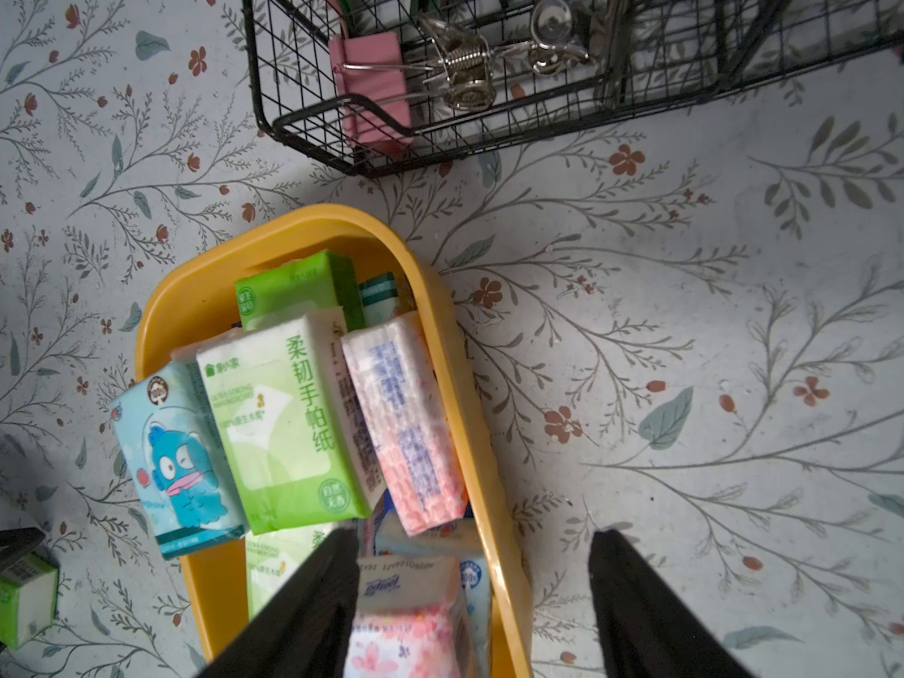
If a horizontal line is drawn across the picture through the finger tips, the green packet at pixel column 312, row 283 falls above it.
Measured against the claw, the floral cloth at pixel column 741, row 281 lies right.
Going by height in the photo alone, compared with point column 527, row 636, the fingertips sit higher.
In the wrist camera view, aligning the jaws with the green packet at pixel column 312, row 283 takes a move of 77 millimeters to the left and 29 millimeters up.
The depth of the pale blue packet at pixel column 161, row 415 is 160 millimeters.
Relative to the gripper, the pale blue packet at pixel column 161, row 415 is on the left.
